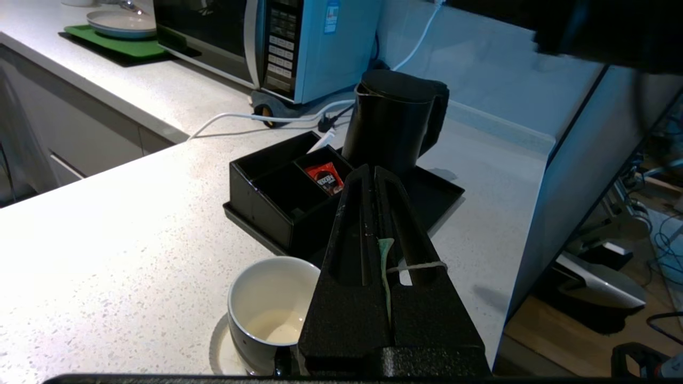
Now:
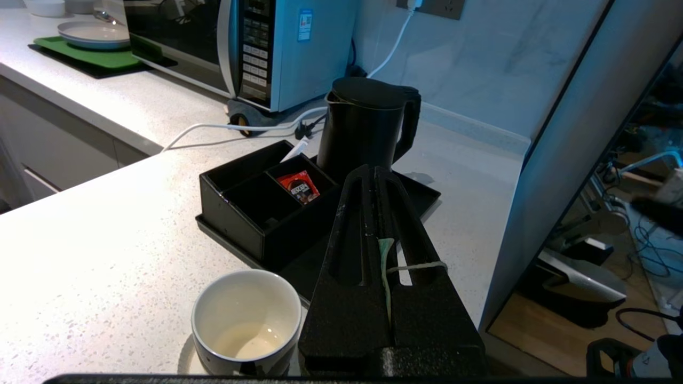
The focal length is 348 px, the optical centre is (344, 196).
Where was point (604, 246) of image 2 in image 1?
[623, 251]
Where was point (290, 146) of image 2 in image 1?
[317, 137]
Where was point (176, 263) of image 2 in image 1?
[205, 249]
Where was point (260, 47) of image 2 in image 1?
[287, 39]
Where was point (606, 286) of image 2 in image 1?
[625, 291]
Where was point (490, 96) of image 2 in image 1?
[515, 94]
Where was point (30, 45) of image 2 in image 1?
[60, 32]
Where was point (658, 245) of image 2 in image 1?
[680, 253]
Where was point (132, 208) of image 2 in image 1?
[161, 194]
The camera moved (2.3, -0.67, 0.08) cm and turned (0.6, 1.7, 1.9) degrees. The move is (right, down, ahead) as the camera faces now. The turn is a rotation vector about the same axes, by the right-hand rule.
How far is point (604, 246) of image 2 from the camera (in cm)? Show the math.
Match in image 1: (623, 251)
Lens distortion: small
With the camera's turn undone = (623, 251) rotated by (-0.6, -1.7, -1.9) degrees = (609, 245)
Shift in x = 609 − 604 = 5 px, too small to triangulate
Depth ≈ 176.3 cm
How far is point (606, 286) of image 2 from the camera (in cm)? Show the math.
Match in image 1: (625, 291)
Lens distortion: small
With the camera's turn undone = (625, 291) rotated by (-0.6, -1.7, -1.9) degrees = (612, 284)
Shift in x = 612 − 606 = 6 px, too small to triangulate
Depth ≈ 149.8 cm
